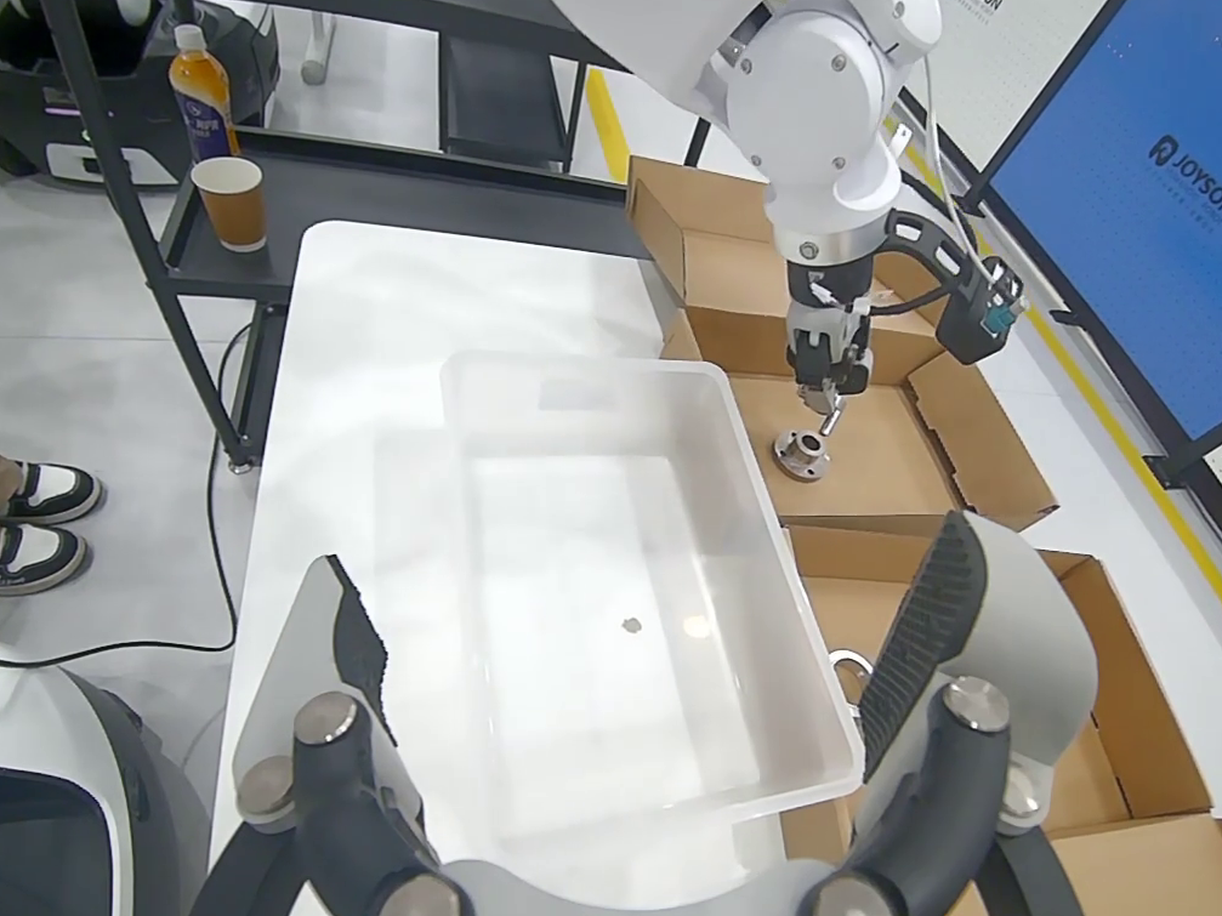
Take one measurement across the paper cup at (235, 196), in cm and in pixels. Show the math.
Actual size ≈ 11.1 cm
Edges: (218, 157), (259, 248)
Apparent size = √((259 − 218)² + (248 − 157)²) = 100 px
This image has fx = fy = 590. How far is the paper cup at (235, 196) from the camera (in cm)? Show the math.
Depth = focal length × actual size / apparent size = 590 × 11.1 / 100 = 65.5 cm
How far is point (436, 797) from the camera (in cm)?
30.4
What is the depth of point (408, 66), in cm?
176.4
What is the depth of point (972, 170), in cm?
235.7
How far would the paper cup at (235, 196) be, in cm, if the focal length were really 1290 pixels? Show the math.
Depth = focal length × actual size / apparent size = 1290 × 11.1 / 100 = 143.2 cm
